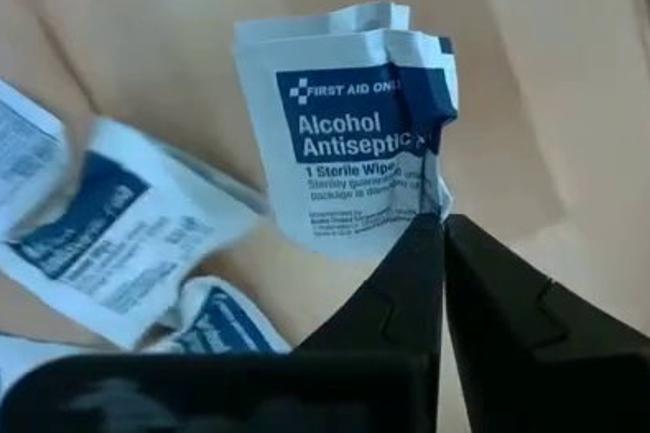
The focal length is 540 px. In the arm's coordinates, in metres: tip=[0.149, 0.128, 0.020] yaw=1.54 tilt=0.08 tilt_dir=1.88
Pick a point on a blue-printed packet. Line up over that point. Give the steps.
Blue-printed packet: pixel (351, 139)
Spot straight below the gripper: (434, 178)
Gap right in the picture ≈ -0.021 m
Gap up in the picture ≈ 0.023 m
Picture right, in the arm's axes = (cos(yaw), sin(yaw)) = (cos(1.54), sin(1.54)) = (0.031, 1.000)
Picture up, in the arm's axes = (-sin(yaw), cos(yaw)) = (-1.000, 0.031)
Move = gap right × picture right + gap up × picture up = -0.021 × (0.031, 1.000) + 0.023 × (-1.000, 0.031) = (-0.024, -0.020) m
Target = tip + move = (0.149, 0.128) + (-0.024, -0.020) = (0.125, 0.108) m
Distance to move = √((-0.024)² + (-0.020)²) = 0.031 m
Lined up before moving (within 0.02 m)? 0.031 ≥ 0.02, so no
